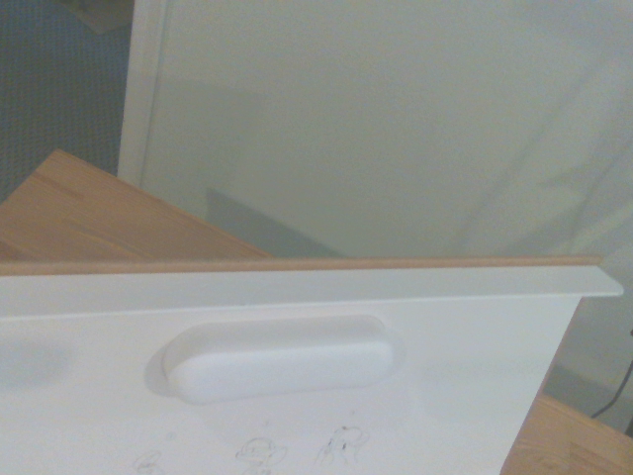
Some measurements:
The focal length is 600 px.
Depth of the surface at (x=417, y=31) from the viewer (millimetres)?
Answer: 784mm
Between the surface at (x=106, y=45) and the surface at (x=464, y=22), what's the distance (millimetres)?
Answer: 1293mm
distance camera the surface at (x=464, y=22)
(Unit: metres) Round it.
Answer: 0.75m
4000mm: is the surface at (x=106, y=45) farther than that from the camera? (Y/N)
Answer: N
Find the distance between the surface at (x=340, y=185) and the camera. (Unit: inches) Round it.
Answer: 39in
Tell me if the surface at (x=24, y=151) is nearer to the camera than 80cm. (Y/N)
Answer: N
